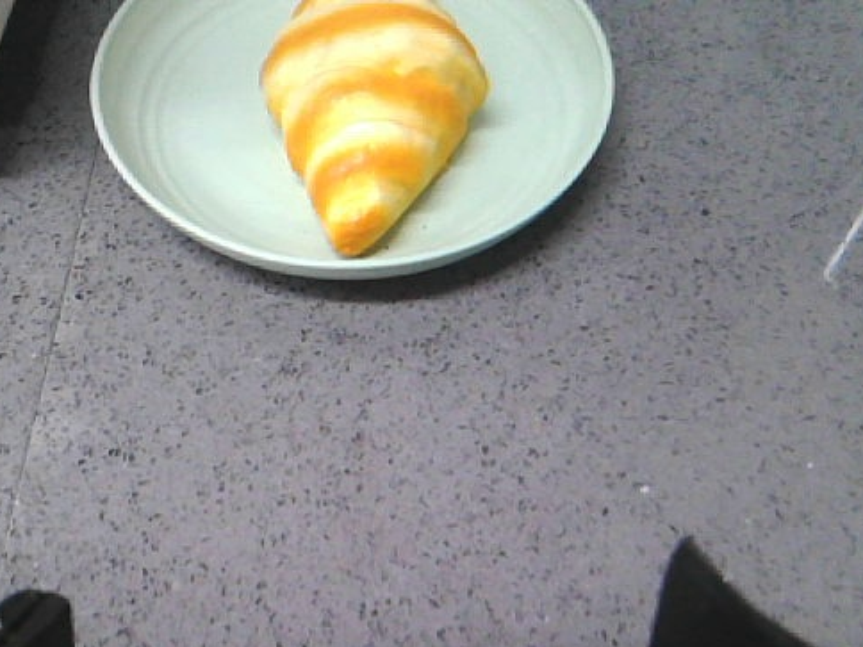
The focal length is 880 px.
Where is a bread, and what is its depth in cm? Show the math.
Pixel: (375, 88)
Edges: (280, 34), (437, 171)
Size in the image = sqrt((437 - 280)^2 + (171 - 34)^2) = 208 px
True size ≈ 7.7 cm
Distance from the camera = focal length * true size / size in the image = 880 * 7.7 / 208 = 32.6 cm
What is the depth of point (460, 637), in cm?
25.5
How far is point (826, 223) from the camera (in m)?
0.327
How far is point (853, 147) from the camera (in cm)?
34.6
